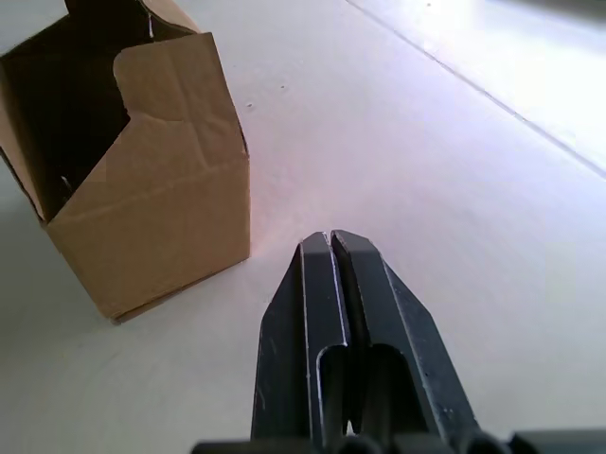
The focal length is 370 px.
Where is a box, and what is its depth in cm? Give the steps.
Location: (123, 144)
Edges: (25, 193), (228, 94)
Size in the image = √((228 - 25)² + (193 - 94)²) = 226 px
Real size ≈ 6.7 cm
Depth = focal length · real size / size in the image = 370 · 6.7 / 226 = 11.0 cm
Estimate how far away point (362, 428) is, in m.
0.064
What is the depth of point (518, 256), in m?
0.170
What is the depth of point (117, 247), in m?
0.128
